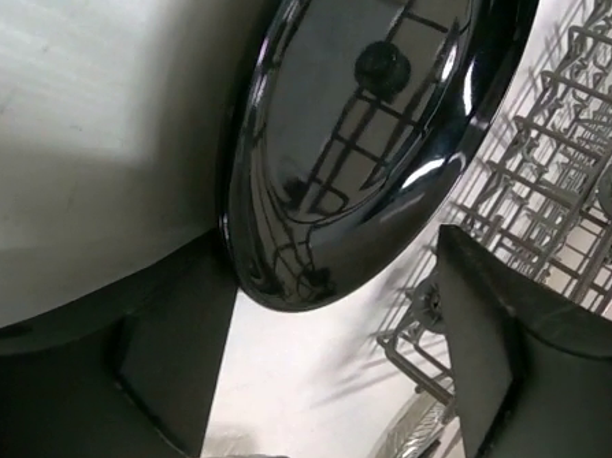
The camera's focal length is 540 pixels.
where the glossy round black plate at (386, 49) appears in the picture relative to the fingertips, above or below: above
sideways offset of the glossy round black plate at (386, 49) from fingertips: right by 1.4cm
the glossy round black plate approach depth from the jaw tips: 4.0cm
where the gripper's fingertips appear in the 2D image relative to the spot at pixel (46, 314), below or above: above
